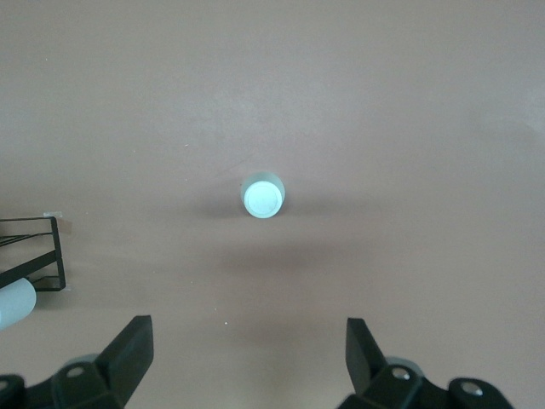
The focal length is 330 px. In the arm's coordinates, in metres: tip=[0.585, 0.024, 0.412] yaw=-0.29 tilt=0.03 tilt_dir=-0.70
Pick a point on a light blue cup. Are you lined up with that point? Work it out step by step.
Light blue cup: pixel (261, 192)
Spot straight below the gripper: (259, 217)
Gap right in the picture ≈ 0.004 m
Gap up in the picture ≈ 0.039 m
Picture right, in the arm's axes = (cos(yaw), sin(yaw)) = (cos(-0.29), sin(-0.29)) = (0.958, -0.286)
Picture up, in the arm's axes = (-sin(yaw), cos(yaw)) = (0.286, 0.958)
Move = gap right × picture right + gap up × picture up = 0.004 × (0.958, -0.286) + 0.039 × (0.286, 0.958) = (0.015, 0.036) m
Target = tip + move = (0.585, 0.024) + (0.015, 0.036) = (0.600, 0.060) m
Distance to move = √(0.015² + 0.036²) = 0.039 m
Lined up (within 0.02 m)? 0.039 ≥ 0.02, so no
